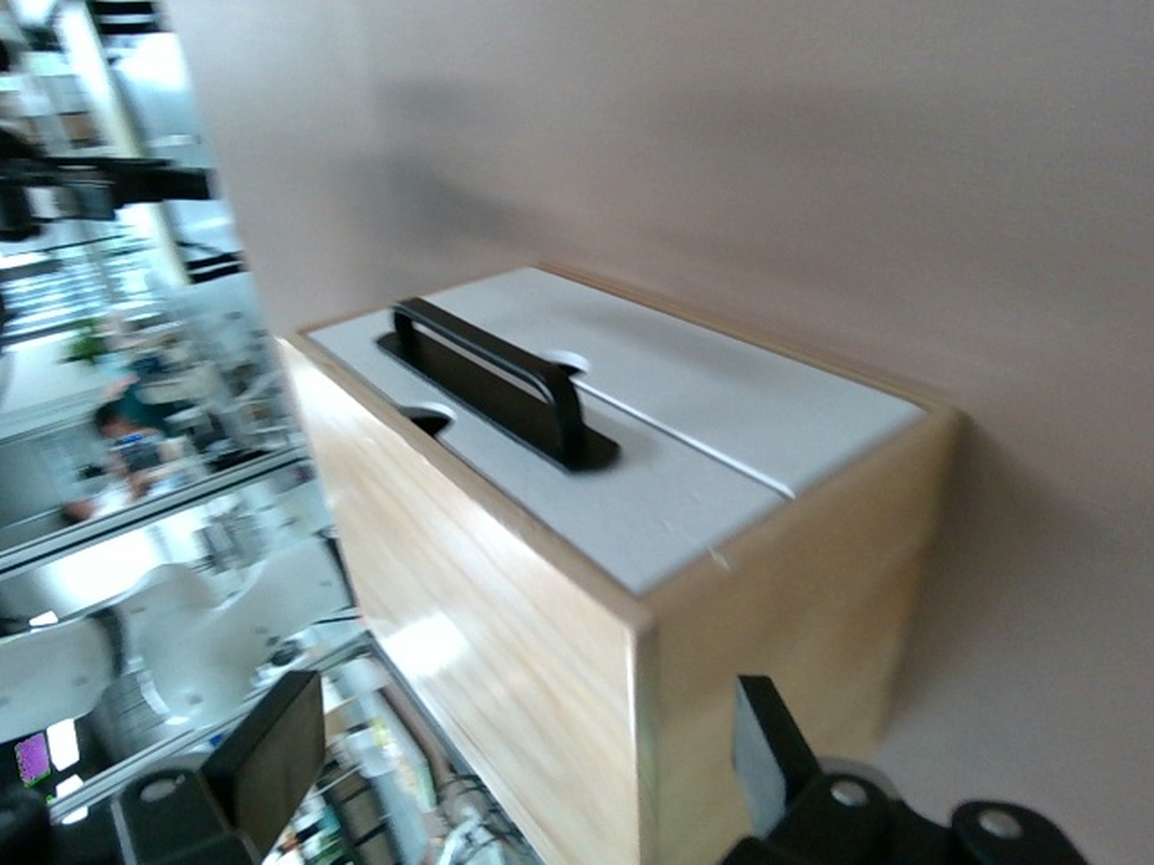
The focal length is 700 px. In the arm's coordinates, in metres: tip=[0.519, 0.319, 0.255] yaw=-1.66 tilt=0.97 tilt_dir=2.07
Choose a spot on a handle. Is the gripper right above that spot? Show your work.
Handle: at (547, 424)
Going straight down, the gripper lands at: (1003, 358)
Error right in the image ≈ -0.124 m
Error up in the image ≈ -0.028 m
Image right, in the arm's axes = (cos(yaw), sin(yaw)) = (cos(-1.66), sin(-1.66)) = (-0.089, -0.996)
Image up, in the arm's axes = (-sin(yaw), cos(yaw)) = (0.996, -0.089)
Move = error right × image right + error up × image up = -0.124 × (-0.089, -0.996) + (-0.028) × (0.996, -0.089) = (-0.017, 0.126) m
New position = tip + move = (0.519, 0.319) + (-0.017, 0.126) = (0.502, 0.445) m
Distance to move = √((-0.017)² + 0.126²) = 0.127 m
Lined up (within 0.02 m)? 0.127 ≥ 0.02, so no
